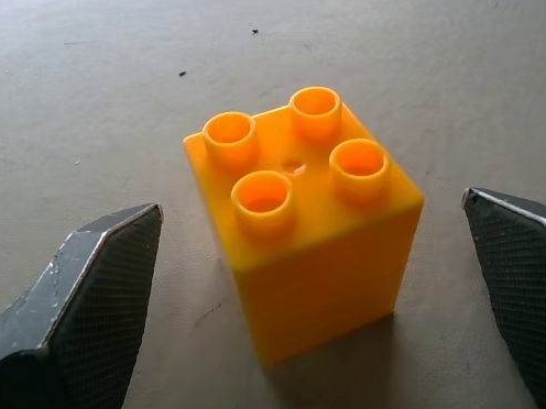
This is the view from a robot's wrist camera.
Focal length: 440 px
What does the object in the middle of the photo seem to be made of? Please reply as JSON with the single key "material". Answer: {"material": "plastic"}
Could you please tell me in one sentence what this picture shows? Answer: A yellow-orange toy building block with four studs on top sits on a plain grey surface between two dark gripper fingers.
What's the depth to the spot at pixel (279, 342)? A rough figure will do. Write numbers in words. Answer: nine centimetres
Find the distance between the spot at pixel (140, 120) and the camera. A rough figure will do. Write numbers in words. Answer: fifteen centimetres
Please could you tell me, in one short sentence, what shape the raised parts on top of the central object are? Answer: They are short, hollow cylinders.
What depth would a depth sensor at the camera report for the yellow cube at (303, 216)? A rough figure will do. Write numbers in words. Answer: seven centimetres
